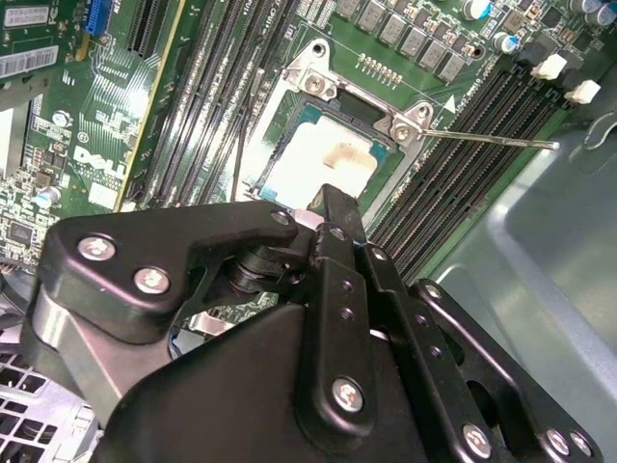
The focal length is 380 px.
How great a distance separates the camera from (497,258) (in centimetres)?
19.1

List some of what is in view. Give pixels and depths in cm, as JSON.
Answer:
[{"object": "cpu", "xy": [323, 162], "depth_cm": 18.6}]

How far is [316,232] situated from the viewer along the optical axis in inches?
4.83

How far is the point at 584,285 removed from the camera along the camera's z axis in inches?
5.75

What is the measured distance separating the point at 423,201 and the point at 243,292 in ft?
0.416

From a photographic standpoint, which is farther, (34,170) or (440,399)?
(34,170)

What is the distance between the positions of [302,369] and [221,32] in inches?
5.84

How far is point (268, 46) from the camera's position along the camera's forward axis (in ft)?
0.543

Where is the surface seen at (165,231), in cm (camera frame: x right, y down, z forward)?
(-3.0, 0.1, 8.2)

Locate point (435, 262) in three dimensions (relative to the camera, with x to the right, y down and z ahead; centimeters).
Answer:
(7.6, 2.0, 22.5)

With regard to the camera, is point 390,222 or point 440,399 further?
point 390,222

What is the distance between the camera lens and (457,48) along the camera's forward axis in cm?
16.6

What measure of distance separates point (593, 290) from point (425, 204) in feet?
0.276

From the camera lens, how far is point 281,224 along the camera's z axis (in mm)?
110

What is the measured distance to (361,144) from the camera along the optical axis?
18.2 centimetres

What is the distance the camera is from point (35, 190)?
20.2 centimetres

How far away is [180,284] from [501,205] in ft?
0.611
